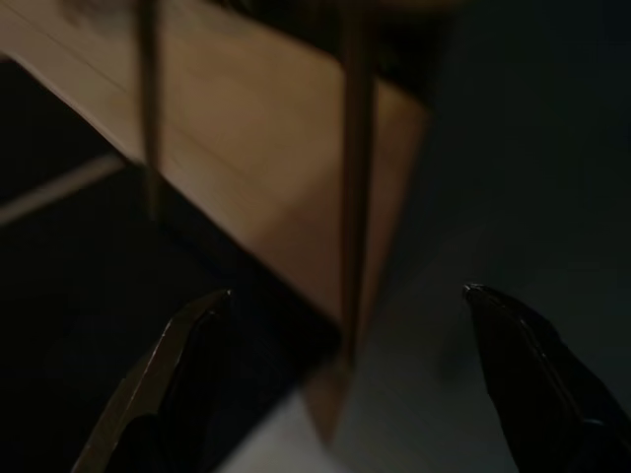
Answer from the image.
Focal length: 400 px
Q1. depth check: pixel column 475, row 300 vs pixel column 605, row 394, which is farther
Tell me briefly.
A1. Pixel column 475, row 300 is the farther one.

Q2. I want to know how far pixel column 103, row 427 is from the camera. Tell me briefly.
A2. The camera is 6.4 centimeters from pixel column 103, row 427.

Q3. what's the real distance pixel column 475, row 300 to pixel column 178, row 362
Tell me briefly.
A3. approx 7.7 centimeters

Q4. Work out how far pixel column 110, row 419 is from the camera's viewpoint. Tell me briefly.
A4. Roughly 6.5 centimeters.

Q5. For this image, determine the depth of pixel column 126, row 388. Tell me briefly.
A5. 7.0 centimeters from the camera.

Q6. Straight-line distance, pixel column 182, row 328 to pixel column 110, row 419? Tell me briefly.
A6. I'd say 2.1 centimeters.

